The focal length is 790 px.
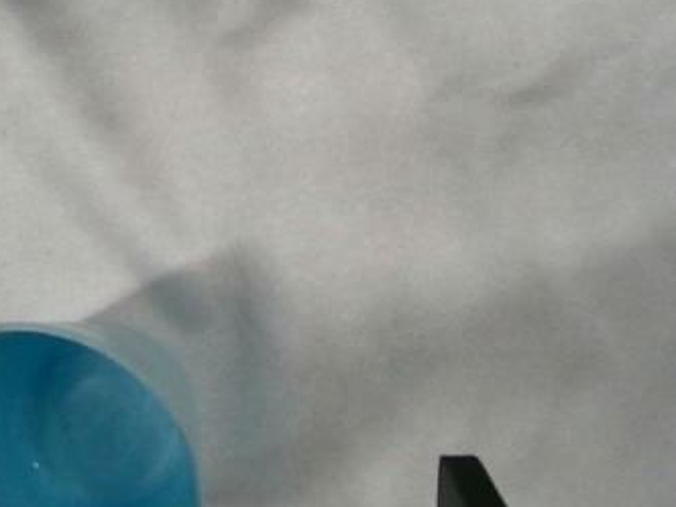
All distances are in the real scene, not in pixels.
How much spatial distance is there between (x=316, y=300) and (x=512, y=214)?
64 mm

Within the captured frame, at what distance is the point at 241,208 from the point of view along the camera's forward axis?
0.238 m

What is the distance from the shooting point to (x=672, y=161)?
0.815ft

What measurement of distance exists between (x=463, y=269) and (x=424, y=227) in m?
0.017

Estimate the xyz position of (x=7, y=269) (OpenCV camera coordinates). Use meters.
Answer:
(-0.101, 0.005, 0.234)

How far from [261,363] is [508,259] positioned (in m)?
0.080

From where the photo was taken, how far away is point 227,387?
0.782 ft

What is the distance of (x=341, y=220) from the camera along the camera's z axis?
241 mm

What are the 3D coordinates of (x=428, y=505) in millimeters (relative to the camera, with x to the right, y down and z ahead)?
(26, 74, 242)

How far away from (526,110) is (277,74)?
7.7 cm

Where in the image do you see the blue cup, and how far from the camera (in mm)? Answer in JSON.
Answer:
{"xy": [19, 495], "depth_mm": 224}

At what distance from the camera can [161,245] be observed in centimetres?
23.7

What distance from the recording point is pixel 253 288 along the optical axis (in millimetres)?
239

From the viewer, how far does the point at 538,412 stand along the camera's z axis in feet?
0.804

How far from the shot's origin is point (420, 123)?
0.795 ft
